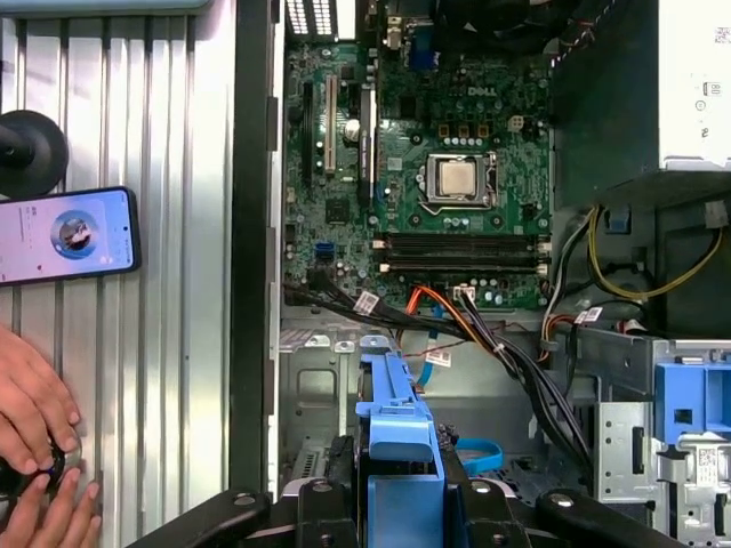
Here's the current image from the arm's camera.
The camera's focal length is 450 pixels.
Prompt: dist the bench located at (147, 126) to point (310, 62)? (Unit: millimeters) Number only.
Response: 165

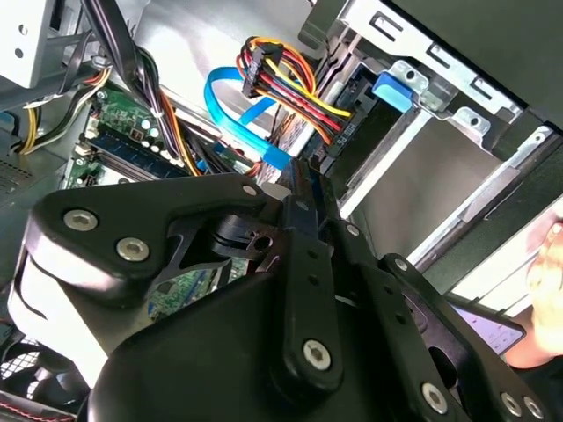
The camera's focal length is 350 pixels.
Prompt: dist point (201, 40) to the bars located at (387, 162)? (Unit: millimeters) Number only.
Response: 202

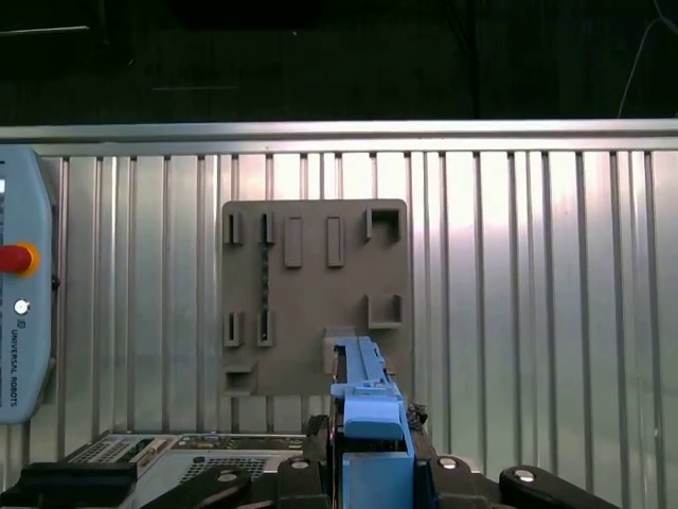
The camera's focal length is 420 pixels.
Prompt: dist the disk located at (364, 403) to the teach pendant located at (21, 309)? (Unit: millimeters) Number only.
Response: 451

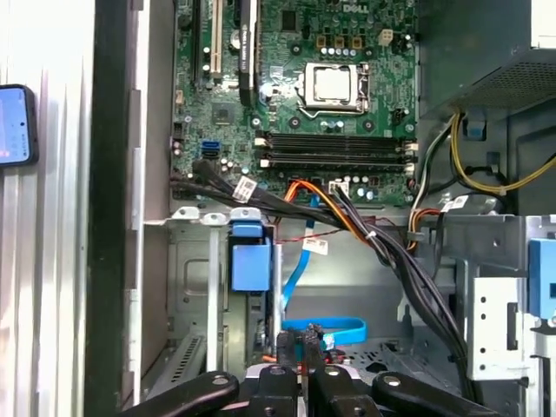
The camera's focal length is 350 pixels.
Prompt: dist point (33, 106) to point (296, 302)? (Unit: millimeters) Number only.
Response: 329

